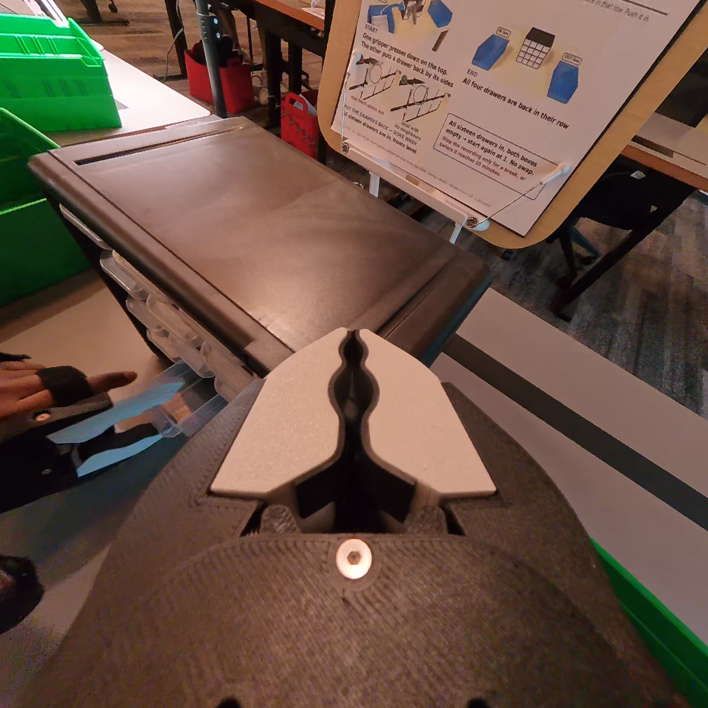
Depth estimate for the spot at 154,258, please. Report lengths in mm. 154mm.
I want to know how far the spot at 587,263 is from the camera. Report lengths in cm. 195.6cm.
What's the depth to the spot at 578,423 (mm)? 409mm.
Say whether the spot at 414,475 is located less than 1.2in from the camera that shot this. No.
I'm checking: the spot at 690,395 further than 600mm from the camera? Yes.
